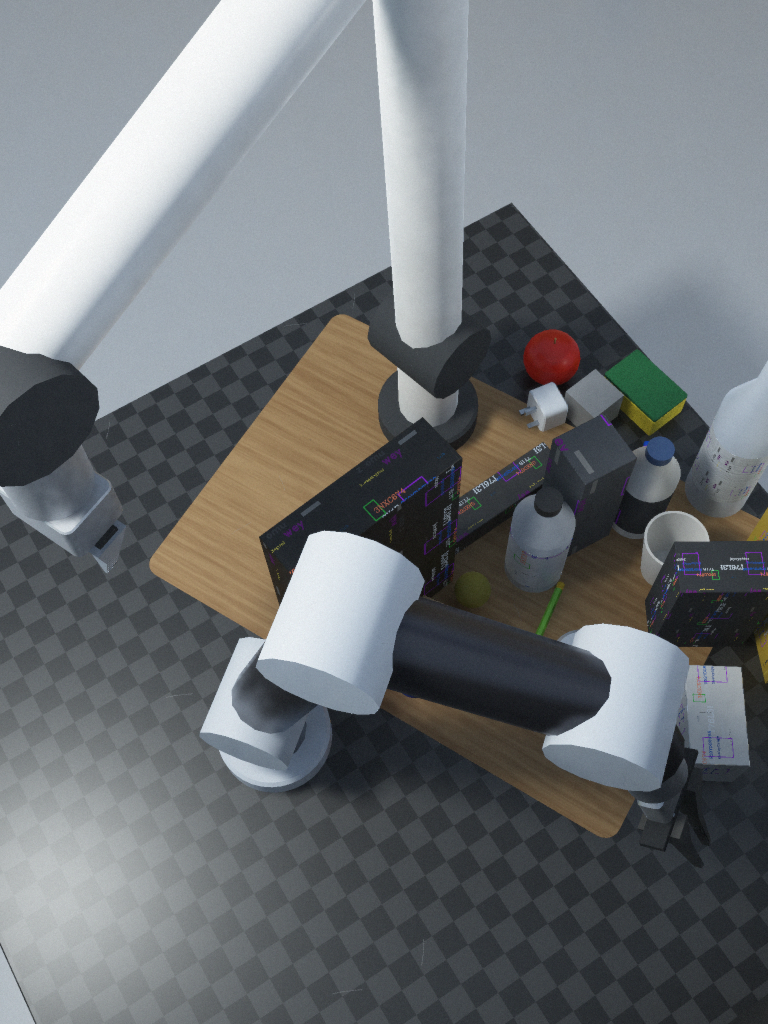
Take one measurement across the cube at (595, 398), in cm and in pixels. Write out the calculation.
Physical size ≈ 6.8 cm
Edges: (572, 422), (610, 384)
Size in pixels = √((610 − 572)² + (422 − 384)²) = 54 px
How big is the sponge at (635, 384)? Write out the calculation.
Physical size ≈ 9.8 cm
Edges: (615, 365), (671, 418)
Size in pixels = √((671 − 615)² + (418 − 365)²) = 77 px
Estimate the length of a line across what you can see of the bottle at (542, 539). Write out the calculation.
Physical size ≈ 6.5 cm
Edges: (510, 531), (568, 547)
Size in pixels = √((568 − 510)² + (547 − 531)²) = 60 px
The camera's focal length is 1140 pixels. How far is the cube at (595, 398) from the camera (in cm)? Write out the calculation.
Depth = focal length × physical size / size in pixels = 1140 × 6.8 / 54 = 143.6 cm
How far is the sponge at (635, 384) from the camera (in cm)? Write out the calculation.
Depth = focal length × physical size / size in pixels = 1140 × 9.8 / 77 = 145.1 cm
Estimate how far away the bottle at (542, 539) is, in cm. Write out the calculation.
Depth = focal length × physical size / size in pixels = 1140 × 6.5 / 60 = 123.5 cm
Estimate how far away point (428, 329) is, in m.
1.219
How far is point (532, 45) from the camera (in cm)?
260.4
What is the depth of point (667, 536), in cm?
133.9
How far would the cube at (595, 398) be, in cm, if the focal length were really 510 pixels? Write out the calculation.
Depth = focal length × physical size / size in pixels = 510 × 6.8 / 54 = 64.2 cm
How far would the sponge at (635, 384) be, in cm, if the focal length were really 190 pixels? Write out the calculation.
Depth = focal length × physical size / size in pixels = 190 × 9.8 / 77 = 24.2 cm
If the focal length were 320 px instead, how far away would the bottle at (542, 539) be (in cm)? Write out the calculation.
Depth = focal length × physical size / size in pixels = 320 × 6.5 / 60 = 34.7 cm
